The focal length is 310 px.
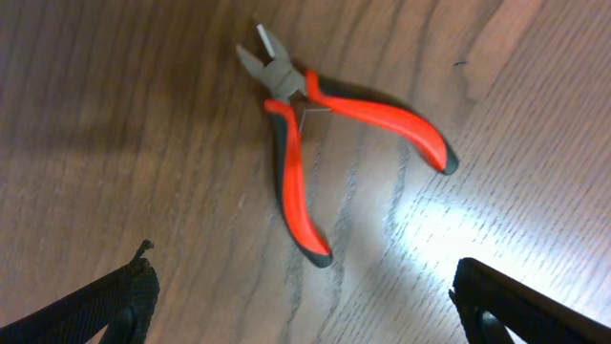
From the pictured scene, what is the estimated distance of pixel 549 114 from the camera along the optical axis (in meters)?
0.150

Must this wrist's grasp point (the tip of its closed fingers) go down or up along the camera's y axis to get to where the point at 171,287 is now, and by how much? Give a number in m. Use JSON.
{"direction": "down", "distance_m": 0.024}

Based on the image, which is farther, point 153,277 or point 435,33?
point 435,33

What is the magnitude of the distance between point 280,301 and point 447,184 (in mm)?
105

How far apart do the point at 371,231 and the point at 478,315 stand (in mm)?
76

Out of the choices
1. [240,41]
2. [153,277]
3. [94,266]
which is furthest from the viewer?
[94,266]

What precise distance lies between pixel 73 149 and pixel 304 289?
127 mm

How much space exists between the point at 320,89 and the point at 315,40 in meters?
0.020

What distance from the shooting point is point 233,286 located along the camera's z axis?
159 mm

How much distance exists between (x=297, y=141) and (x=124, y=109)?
0.248 feet

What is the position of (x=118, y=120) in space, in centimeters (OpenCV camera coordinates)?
(-7.9, -2.2, 13.3)

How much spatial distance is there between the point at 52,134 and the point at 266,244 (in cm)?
10.6

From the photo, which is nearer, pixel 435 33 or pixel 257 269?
pixel 435 33

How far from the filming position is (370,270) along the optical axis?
0.164 m

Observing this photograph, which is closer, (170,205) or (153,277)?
(153,277)

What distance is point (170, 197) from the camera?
14.4 centimetres

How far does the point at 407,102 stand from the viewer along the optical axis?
5.59 inches

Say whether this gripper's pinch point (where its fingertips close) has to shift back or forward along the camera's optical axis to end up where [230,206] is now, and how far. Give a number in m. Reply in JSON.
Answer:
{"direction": "forward", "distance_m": 0.053}

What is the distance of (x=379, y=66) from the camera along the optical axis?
0.137m

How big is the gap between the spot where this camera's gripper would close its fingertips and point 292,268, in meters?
0.067

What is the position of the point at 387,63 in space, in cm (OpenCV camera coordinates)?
(3.7, -4.7, 13.7)

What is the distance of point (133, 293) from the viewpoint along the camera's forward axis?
0.083m

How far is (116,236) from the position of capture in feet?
0.480

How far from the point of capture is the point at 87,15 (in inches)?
4.78

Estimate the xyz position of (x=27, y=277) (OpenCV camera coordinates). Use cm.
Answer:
(-13.3, 5.1, 14.8)

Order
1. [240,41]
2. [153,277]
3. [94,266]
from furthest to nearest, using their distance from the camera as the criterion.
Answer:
[94,266] > [240,41] > [153,277]

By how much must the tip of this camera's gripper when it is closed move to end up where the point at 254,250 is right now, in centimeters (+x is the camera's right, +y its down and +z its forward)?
(-2.4, 0.5, 6.0)
